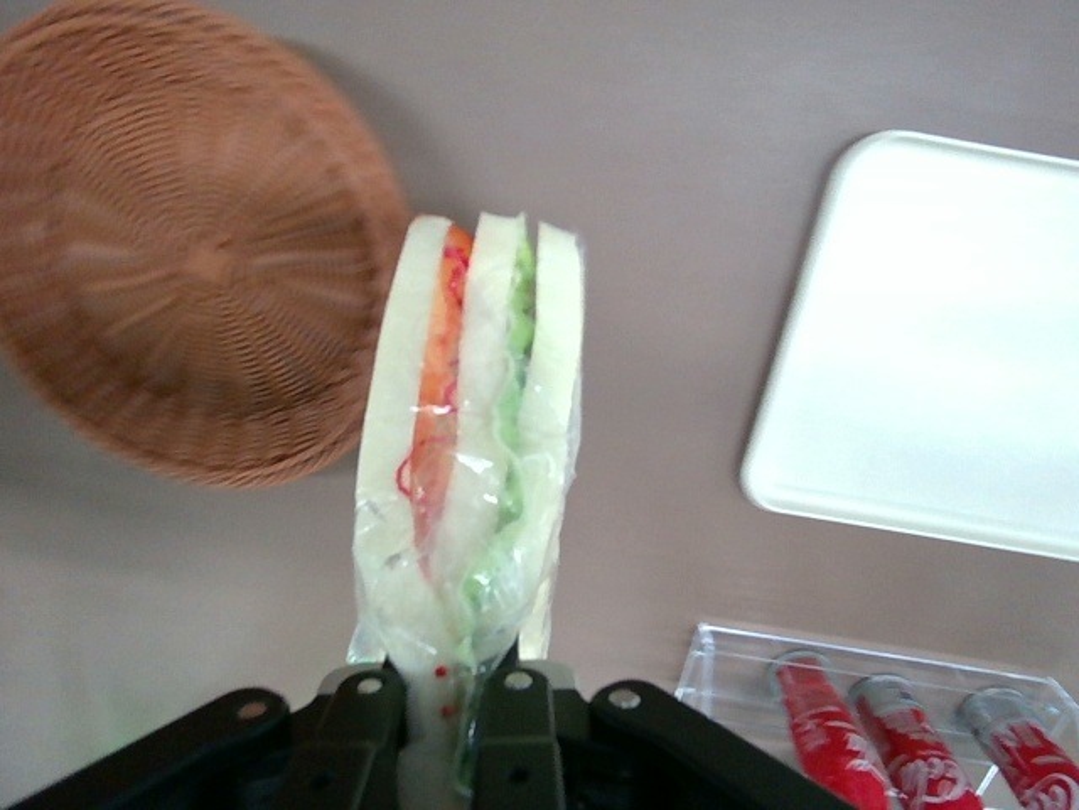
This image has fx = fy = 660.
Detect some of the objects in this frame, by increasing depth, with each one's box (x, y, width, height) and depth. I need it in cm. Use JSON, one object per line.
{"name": "brown wicker basket", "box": [0, 0, 408, 486], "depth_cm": 43.1}
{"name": "white tray", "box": [742, 132, 337, 428], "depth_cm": 45.5}
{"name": "red soda can", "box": [769, 650, 121, 160], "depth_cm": 45.6}
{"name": "red soda can", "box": [850, 675, 135, 135], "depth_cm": 46.0}
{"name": "red soda can", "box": [959, 687, 120, 123], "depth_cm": 51.9}
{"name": "clear plastic container", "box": [676, 623, 403, 187], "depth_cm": 56.5}

